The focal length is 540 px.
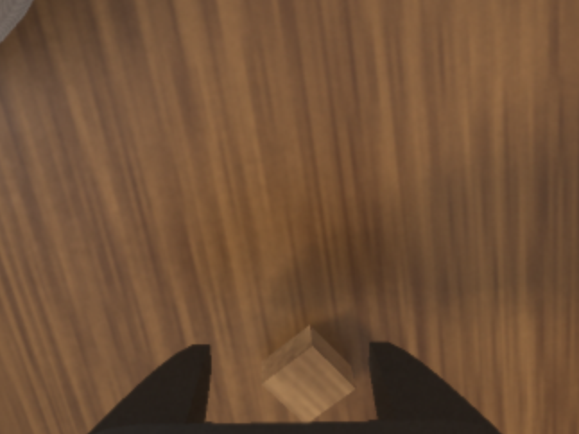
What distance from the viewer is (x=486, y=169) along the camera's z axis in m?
0.169

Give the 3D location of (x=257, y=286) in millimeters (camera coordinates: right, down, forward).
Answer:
(-11, 23, 182)

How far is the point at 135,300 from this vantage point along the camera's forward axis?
0.182 metres

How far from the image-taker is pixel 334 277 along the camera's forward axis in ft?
0.596

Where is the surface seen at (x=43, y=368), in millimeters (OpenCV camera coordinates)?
(-86, 53, 191)

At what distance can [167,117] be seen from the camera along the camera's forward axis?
160 mm

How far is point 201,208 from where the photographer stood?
0.171 meters

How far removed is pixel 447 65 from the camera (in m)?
0.157

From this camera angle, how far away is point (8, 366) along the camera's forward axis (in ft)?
0.626

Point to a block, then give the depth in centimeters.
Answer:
(307, 375), 18.1 centimeters

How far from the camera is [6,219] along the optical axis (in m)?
0.170
